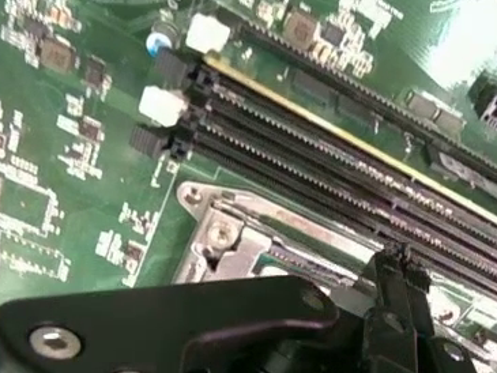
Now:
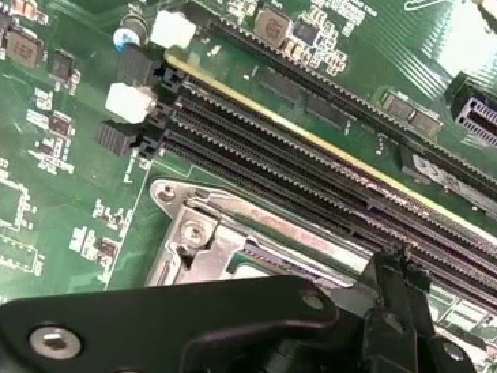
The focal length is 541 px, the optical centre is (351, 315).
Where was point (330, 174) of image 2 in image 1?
[355, 174]
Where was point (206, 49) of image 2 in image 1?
[240, 52]
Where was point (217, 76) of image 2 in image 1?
[252, 78]
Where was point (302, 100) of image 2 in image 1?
[333, 100]
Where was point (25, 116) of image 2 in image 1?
[55, 122]
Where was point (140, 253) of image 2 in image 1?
[166, 256]
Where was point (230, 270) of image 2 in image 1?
[256, 271]
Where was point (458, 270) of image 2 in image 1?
[480, 267]
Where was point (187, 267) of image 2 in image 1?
[213, 269]
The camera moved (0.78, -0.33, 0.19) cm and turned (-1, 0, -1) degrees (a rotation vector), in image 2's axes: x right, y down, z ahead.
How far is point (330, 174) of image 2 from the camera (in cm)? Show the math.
Match in image 1: (355, 174)
Lens distortion: small
Without the rotation = (355, 174) rotated by (1, 0, 1) degrees = (358, 164)
Disparity in x = 358 - 330 = 28 px
Pixels from centre = 358 - 351 = 7 px
Depth = (focal length * move right - pixels from centre * move ahead) / disparity = (541 * 0.78 - 7 * 0.19) / 28 = (421.98 - 1.33) / 28 = 420.65 / 28 = 15.0 cm
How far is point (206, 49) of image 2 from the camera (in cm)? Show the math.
Match in image 1: (240, 52)
Lens distortion: small
Without the rotation = (240, 52) rotated by (1, 0, 1) degrees = (244, 38)
Disparity in x = 244 - 206 = 38 px
Pixels from centre = 244 - 351 = -107 px
Depth = (focal length * move right - pixels from centre * move ahead) / disparity = (541 * 0.78 - (-107) * 0.19) / 38 = (421.98 - (-20.33)) / 38 = 442.31 / 38 = 11.6 cm
